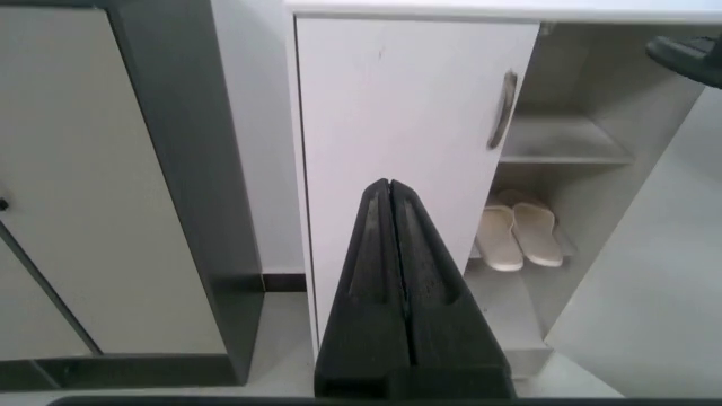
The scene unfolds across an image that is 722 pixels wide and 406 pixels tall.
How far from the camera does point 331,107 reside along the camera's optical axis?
0.406 meters

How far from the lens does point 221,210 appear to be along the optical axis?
0.652 meters

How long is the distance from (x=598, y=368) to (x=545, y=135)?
458mm

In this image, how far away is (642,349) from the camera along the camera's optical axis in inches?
24.50

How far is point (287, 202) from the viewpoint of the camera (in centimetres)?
84.2

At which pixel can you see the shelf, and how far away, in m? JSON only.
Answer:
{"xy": [560, 142], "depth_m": 0.580}

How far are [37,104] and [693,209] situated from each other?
79.1cm

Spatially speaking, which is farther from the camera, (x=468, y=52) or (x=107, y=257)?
(x=107, y=257)

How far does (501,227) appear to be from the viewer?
71.1 cm

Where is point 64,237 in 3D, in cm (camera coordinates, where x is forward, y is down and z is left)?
(52.5, 4.0, 40.8)

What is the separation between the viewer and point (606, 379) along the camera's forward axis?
0.698m

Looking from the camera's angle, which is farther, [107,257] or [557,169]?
[557,169]

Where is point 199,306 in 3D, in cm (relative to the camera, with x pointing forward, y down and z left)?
(63.2, 16.4, 26.5)

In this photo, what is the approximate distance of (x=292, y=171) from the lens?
30.90 inches

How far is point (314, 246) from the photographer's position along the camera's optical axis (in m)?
0.541

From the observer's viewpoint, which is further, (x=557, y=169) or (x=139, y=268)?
(x=557, y=169)

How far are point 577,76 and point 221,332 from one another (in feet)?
2.620

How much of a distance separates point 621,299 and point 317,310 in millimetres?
503
